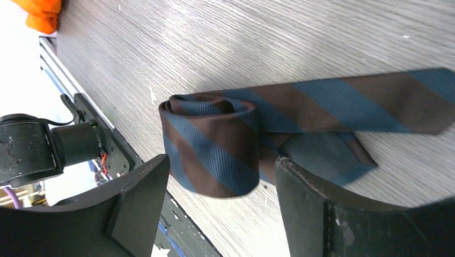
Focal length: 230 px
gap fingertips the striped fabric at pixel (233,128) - 22 millimetres
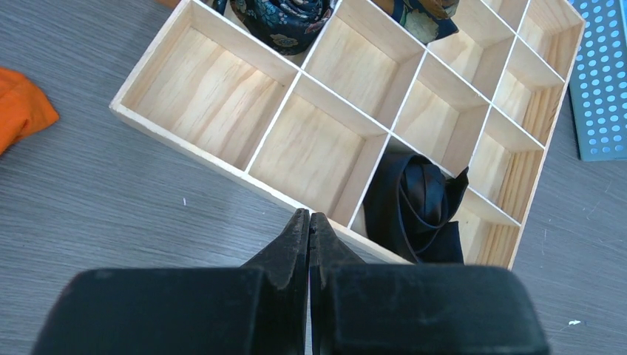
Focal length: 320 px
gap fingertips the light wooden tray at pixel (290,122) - 203 millimetres
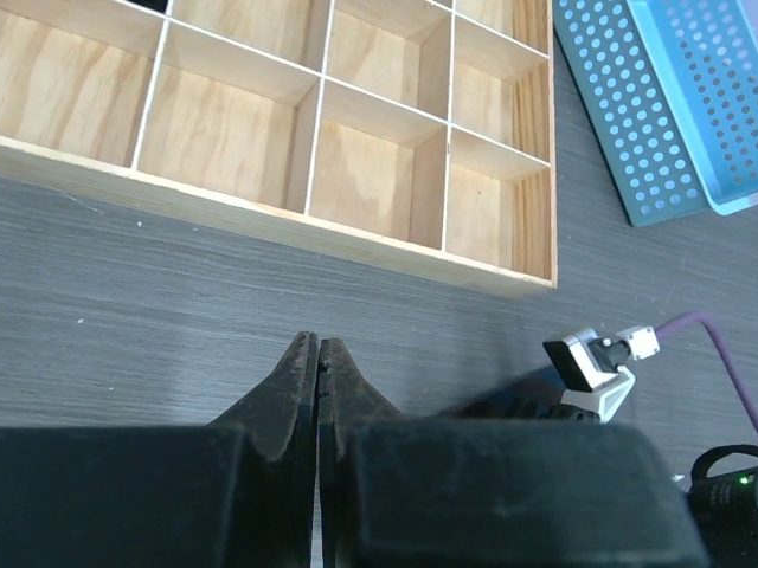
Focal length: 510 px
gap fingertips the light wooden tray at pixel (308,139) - 241 millimetres
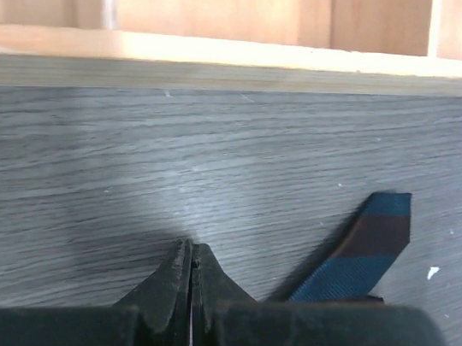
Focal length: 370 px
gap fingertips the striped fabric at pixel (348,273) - 91 millimetres
